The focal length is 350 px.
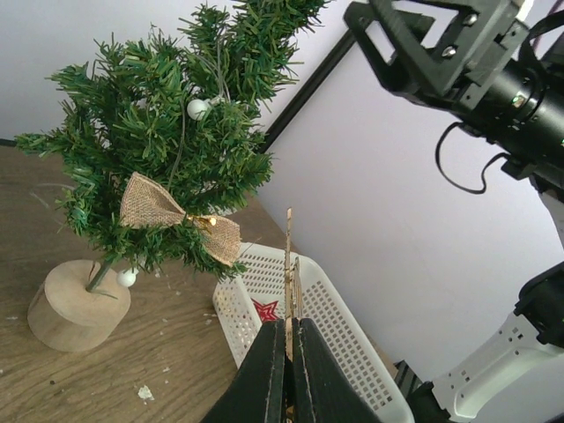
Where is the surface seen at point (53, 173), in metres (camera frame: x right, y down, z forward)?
(-0.384, -0.068, 0.565)

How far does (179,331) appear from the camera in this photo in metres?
0.499

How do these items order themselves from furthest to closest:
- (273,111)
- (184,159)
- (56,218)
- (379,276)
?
(273,111) → (379,276) → (56,218) → (184,159)

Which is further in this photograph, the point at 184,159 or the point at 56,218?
the point at 56,218

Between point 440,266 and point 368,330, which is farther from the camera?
point 368,330

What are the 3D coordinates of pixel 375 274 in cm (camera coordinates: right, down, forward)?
(24.6, 16.3, 94.1)

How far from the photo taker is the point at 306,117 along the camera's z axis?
104.4 cm

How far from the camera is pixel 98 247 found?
0.248m

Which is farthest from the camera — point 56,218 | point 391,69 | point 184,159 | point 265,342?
point 56,218

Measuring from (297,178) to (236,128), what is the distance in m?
0.820

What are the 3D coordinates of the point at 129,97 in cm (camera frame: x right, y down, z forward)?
(-11.6, -8.7, 25.5)

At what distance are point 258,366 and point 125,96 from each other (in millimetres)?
252

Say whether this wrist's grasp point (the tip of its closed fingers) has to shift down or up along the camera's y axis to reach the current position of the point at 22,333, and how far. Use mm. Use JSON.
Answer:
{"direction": "down", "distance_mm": 91}

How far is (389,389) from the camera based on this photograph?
57.2 centimetres

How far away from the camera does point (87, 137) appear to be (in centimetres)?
27.4

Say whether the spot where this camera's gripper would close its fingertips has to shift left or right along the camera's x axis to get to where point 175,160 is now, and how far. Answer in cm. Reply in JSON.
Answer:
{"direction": "left", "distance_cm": 8.4}

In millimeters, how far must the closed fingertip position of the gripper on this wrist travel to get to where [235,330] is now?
453

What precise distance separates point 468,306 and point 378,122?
522 millimetres

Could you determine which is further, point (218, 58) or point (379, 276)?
point (379, 276)

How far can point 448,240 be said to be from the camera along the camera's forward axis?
85.7 centimetres

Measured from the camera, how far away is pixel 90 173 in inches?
11.45

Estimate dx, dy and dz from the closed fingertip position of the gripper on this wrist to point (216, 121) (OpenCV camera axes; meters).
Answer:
(-0.051, -0.103, 0.158)

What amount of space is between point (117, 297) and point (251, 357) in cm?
40.1

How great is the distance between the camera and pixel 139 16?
563 mm

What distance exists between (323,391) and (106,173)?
0.295 meters

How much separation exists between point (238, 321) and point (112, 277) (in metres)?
0.186

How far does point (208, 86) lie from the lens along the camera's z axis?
282 millimetres
